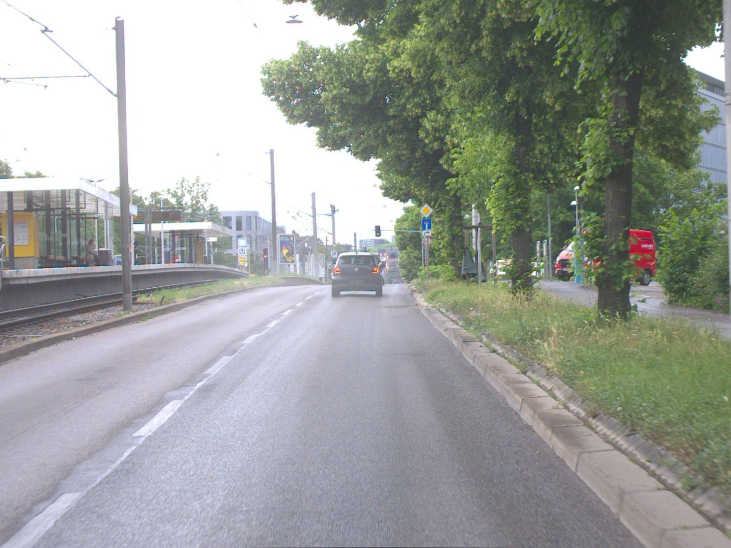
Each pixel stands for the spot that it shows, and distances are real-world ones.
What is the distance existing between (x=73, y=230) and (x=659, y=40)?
44.5m

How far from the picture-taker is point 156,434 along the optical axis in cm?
1311

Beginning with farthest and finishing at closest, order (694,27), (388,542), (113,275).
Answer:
(113,275)
(694,27)
(388,542)

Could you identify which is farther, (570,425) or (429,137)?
(429,137)

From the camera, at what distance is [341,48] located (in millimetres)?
50655

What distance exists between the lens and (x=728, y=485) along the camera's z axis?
8.30 metres

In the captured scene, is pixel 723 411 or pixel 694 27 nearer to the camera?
pixel 723 411

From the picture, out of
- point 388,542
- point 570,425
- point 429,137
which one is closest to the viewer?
point 388,542

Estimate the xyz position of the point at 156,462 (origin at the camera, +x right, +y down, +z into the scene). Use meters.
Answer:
(-1.50, 1.35, 11.31)

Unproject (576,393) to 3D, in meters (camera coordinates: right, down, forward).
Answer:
(1.87, 1.05, 13.85)

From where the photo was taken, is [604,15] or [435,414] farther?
[604,15]

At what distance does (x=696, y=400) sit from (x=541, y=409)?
2.34 m

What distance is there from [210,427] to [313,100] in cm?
3840

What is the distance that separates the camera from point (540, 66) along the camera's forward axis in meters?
29.8

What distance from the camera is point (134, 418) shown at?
14.6 meters

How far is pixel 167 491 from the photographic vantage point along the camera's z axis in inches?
396

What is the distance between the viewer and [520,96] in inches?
1139

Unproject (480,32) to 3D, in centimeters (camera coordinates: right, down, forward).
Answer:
(214, -449, 2921)

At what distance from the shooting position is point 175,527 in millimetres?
8928

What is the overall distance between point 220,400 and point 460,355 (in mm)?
6644

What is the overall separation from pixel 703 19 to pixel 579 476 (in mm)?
11245

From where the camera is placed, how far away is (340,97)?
49651 millimetres

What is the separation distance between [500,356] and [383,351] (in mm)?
3386
